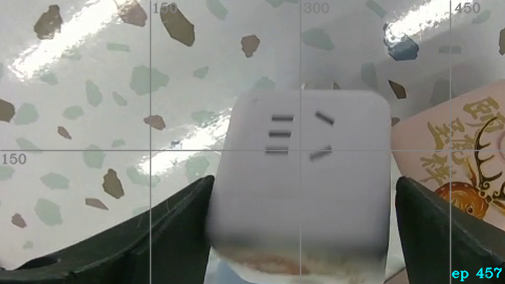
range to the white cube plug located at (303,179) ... 129 mm
